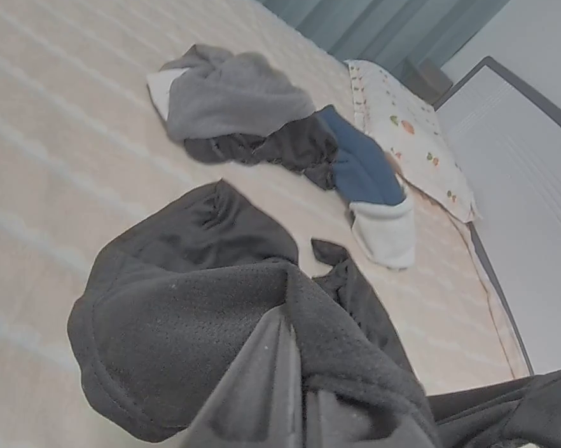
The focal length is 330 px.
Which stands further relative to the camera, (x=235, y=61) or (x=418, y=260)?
(x=418, y=260)

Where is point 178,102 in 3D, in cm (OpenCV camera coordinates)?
(-12.7, -14.4, 37.6)

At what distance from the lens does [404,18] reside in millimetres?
1320

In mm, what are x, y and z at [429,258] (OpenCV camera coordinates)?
(308, 82, 661)

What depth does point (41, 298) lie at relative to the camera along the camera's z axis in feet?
0.74

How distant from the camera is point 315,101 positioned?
2.545ft

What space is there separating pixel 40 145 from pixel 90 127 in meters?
0.07

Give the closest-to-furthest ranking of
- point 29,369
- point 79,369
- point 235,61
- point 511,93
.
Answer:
point 29,369 < point 79,369 < point 235,61 < point 511,93

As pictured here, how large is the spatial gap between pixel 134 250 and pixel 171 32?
471mm

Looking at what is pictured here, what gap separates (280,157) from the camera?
1.670 feet

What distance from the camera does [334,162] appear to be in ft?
1.81

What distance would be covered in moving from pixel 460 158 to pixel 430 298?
70.1cm

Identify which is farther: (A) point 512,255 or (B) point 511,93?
(B) point 511,93

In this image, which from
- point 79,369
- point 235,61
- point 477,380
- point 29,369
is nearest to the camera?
point 29,369

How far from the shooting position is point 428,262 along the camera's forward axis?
64.7 cm

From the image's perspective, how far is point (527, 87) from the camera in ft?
2.90

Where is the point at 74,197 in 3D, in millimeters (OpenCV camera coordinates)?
(-192, -16, 282)

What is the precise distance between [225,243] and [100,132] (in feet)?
0.61

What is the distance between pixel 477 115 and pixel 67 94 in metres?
1.25

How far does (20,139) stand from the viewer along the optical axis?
26.7 centimetres

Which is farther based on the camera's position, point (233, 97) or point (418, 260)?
point (418, 260)

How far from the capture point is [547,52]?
86.8 cm

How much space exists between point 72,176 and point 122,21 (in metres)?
0.35
